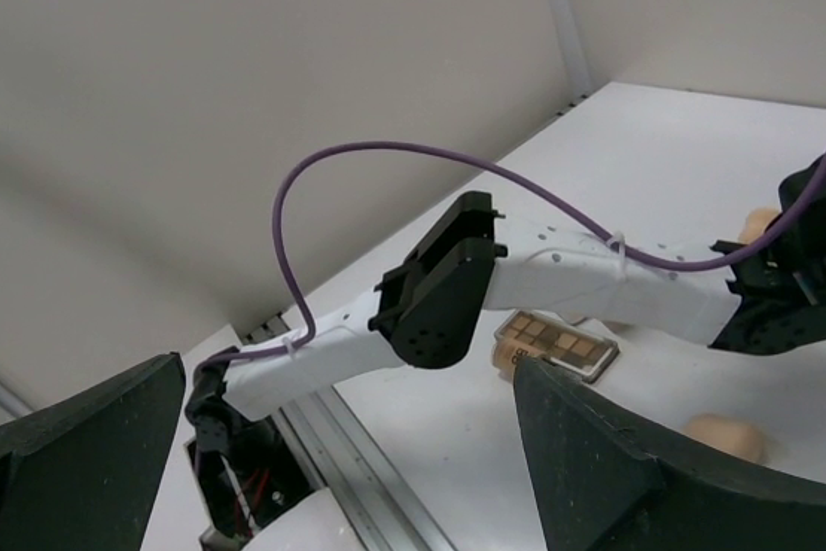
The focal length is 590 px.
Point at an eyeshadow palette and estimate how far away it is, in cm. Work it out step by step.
Pixel: (557, 344)
Edge pixels: (494, 346), (616, 346)
Size in the image = 616 - 494 = 122 px
Physical size ~ 12.1 cm
Distance from the camera = focal length * physical size / size in the image = 590 * 12.1 / 122 = 58.5 cm
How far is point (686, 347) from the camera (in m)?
0.558
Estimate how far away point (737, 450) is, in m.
0.441
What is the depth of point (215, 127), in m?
0.803
